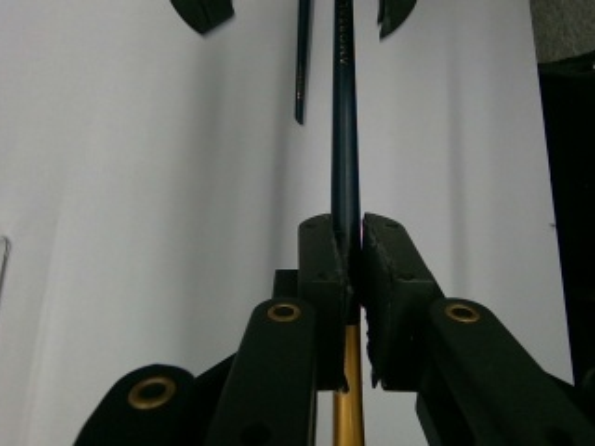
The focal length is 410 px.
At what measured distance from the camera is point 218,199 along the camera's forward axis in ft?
0.815

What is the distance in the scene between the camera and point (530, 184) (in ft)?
0.710

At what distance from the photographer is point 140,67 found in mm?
282

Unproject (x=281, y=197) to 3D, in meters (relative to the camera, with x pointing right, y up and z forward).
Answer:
(-0.009, 0.015, 0.241)

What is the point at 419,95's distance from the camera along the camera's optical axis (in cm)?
24.1

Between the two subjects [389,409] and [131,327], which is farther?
[131,327]

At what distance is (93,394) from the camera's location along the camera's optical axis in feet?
0.771

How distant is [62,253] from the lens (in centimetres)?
25.9

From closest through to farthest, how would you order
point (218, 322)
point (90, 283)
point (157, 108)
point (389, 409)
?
point (389, 409)
point (218, 322)
point (90, 283)
point (157, 108)

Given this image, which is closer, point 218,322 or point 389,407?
point 389,407

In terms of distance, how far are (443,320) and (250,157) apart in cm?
20.3

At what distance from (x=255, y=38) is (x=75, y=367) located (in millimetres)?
235

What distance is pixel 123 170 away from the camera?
26.5cm

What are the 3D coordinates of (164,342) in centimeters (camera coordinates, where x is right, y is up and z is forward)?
(-7.6, -6.9, 23.4)

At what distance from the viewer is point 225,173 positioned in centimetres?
25.2

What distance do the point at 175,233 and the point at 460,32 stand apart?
0.704 feet

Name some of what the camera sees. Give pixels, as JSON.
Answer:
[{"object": "thin dark pen", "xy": [344, 119]}]

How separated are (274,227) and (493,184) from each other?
4.97 inches
